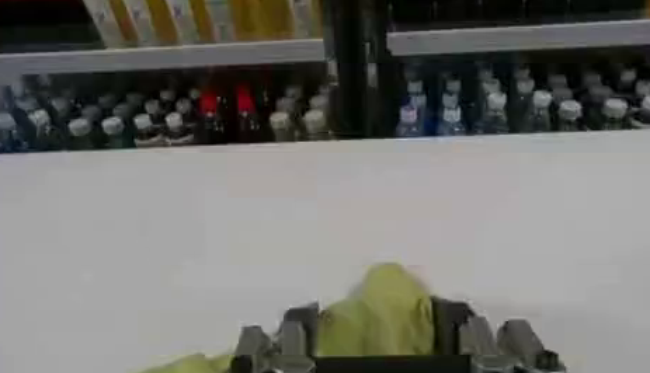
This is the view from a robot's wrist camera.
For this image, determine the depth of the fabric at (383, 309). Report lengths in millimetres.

~219mm.

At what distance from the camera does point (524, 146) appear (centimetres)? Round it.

~33cm.

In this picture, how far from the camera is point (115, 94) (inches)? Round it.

~44in.

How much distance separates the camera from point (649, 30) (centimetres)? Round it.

~72cm.

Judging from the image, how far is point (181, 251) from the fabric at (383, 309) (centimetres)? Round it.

~13cm.

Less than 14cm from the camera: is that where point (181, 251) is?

Nope.

